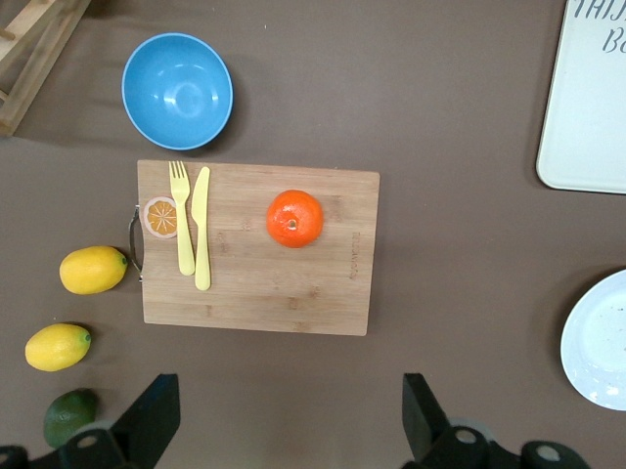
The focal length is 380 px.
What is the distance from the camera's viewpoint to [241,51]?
0.496m

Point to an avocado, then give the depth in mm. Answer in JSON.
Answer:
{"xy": [69, 415], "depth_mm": 541}

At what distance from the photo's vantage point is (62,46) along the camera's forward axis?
491 mm

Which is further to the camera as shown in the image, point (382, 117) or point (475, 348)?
point (475, 348)

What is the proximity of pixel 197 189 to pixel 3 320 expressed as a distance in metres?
0.368

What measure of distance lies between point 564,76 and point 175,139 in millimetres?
517

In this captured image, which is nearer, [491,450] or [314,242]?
[491,450]

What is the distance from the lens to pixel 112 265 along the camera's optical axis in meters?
0.513

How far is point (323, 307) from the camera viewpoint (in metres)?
0.550

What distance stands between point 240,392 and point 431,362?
0.978 feet

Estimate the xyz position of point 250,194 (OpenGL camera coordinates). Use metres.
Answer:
(-0.090, 0.060, -0.521)

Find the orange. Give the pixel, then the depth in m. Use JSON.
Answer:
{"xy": [294, 218], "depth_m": 0.464}

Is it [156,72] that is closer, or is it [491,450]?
[491,450]

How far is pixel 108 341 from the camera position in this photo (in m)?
0.572

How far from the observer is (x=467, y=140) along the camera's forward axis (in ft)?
1.689

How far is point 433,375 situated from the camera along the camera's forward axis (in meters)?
0.578

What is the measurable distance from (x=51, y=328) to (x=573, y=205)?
759mm

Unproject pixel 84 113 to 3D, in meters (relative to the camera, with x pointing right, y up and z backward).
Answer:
(-0.315, 0.170, -0.511)

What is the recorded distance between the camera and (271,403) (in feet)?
1.930
